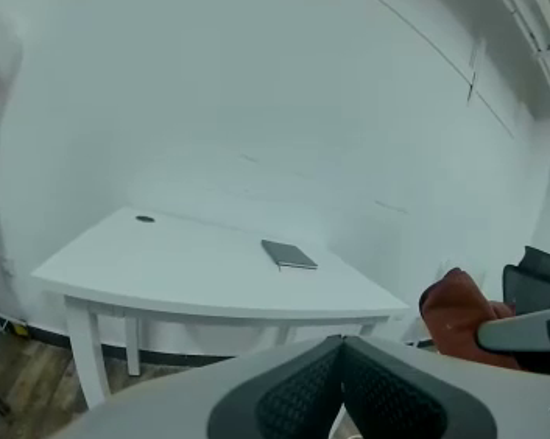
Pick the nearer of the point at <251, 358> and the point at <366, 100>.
The point at <251, 358>.
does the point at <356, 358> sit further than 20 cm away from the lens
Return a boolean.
False
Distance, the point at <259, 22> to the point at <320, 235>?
Approximately 105.9 cm.
